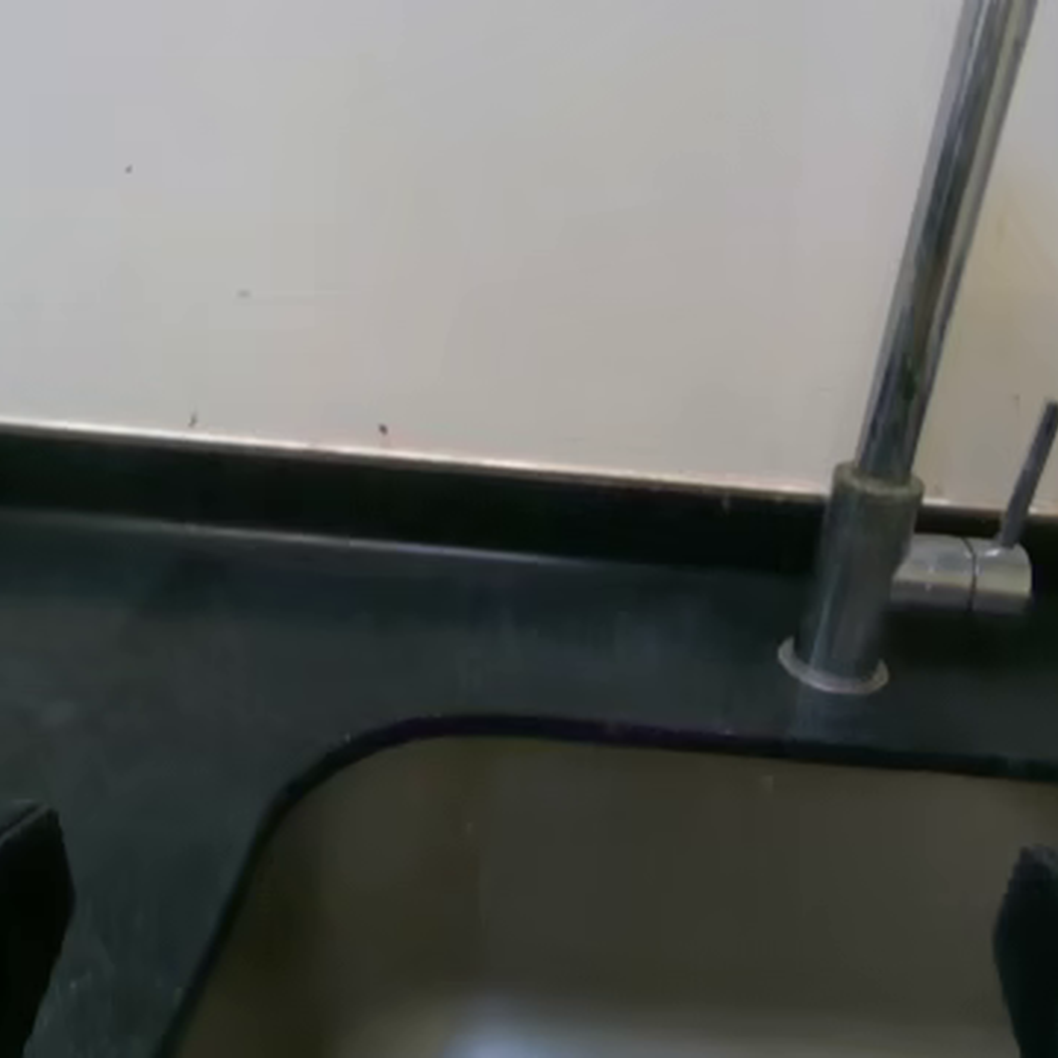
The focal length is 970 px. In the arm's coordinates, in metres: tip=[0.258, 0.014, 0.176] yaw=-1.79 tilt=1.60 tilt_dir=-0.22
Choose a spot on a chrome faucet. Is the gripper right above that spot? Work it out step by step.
Chrome faucet: at (921, 354)
Going straight down, the gripper lands: below the image
Gap right in the image ≈ 0.144 m
Gap up in the image ≈ 0.295 m
Image right, in the arm's axes = (cos(yaw), sin(yaw)) = (cos(-1.79), sin(-1.79)) = (-0.217, -0.976)
Image up, in the arm's axes = (-sin(yaw), cos(yaw)) = (0.976, -0.217)
Move = gap right × image right + gap up × image up = 0.144 × (-0.217, -0.976) + 0.295 × (0.976, -0.217) = (0.257, -0.205) m
Goal = tip + move = (0.258, 0.014) + (0.257, -0.205) = (0.515, -0.191) m
Distance to move = √(0.257² + (-0.205)²) = 0.329 m
Lined up (within 0.02 m)? 0.329 ≥ 0.02, so no
